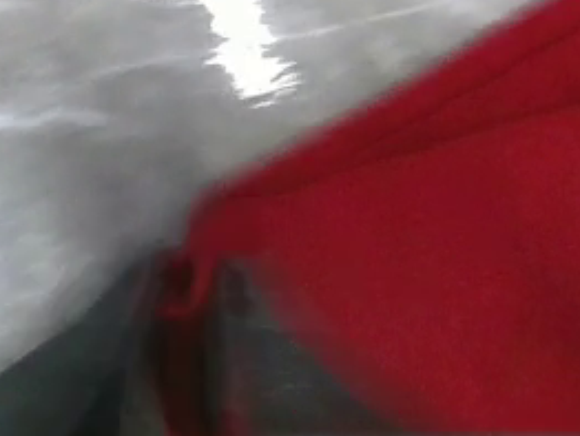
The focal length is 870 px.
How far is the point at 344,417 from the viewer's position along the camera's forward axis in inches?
3.20

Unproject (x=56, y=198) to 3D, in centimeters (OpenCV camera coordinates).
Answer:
(-4.1, -0.4, 14.9)

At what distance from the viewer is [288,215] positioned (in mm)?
155

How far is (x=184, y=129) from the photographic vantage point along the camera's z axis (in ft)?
0.495

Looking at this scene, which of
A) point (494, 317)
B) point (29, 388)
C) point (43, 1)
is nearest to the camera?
point (29, 388)

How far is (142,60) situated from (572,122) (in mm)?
78

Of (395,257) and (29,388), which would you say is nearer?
(29,388)

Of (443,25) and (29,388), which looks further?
(443,25)

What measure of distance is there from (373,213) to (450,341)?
28mm

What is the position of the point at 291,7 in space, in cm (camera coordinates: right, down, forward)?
(0.0, -3.7, 15.0)

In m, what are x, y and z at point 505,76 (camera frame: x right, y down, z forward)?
(0.039, -0.026, 0.159)

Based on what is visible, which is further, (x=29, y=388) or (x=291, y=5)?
(x=291, y=5)

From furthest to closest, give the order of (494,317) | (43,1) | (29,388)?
(494,317)
(43,1)
(29,388)

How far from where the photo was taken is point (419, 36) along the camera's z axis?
156 millimetres

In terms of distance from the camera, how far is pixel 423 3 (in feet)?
0.507

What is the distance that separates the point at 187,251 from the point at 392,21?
5.5 centimetres

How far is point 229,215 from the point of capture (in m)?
0.154

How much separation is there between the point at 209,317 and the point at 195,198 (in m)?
0.021

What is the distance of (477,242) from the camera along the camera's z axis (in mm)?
160

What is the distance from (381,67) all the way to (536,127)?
0.100 feet

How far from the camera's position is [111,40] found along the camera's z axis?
0.478ft

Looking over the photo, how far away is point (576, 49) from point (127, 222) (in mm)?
87

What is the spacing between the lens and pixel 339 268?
0.516 feet
